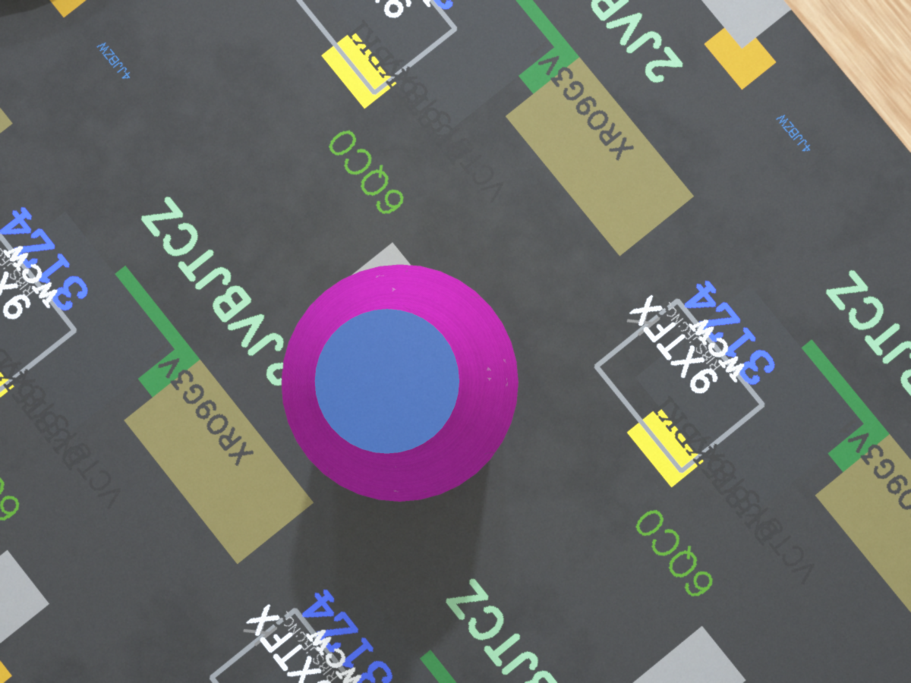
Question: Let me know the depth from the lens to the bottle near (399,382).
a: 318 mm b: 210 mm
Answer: b

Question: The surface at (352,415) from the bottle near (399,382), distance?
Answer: 12 mm

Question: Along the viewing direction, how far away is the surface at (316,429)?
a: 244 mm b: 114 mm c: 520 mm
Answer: a

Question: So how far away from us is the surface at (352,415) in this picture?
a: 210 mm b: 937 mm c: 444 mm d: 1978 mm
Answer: a

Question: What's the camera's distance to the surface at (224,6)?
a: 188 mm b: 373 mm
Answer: b

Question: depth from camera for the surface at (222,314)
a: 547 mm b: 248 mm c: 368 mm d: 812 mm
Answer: c

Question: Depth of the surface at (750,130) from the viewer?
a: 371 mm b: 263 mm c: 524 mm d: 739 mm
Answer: a

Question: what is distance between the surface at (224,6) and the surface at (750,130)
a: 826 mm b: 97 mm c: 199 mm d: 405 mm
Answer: c

